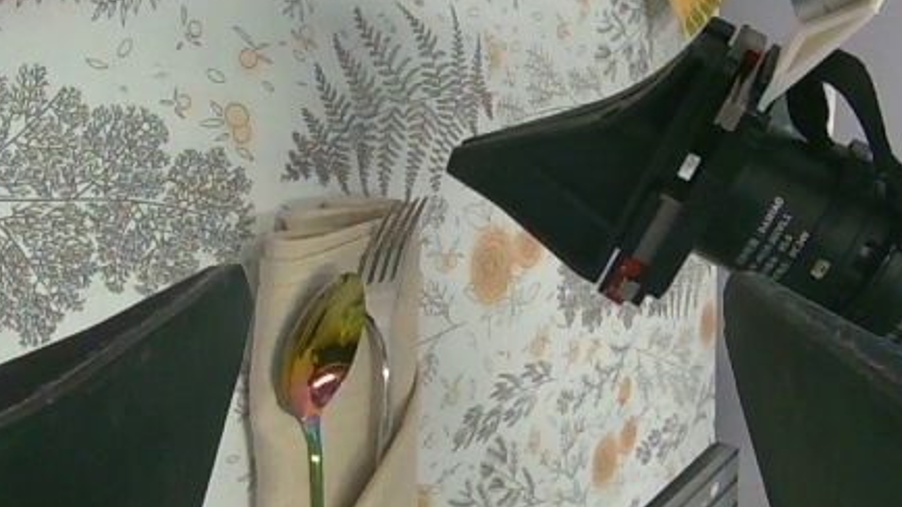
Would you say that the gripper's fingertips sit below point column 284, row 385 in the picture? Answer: No
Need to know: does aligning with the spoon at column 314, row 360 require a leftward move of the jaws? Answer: Yes
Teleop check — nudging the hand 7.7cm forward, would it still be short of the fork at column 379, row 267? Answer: Yes
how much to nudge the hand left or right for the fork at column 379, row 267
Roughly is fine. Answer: Left by 5cm
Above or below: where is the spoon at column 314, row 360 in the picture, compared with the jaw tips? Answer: Below
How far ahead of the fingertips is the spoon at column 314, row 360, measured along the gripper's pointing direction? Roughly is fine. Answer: 8cm
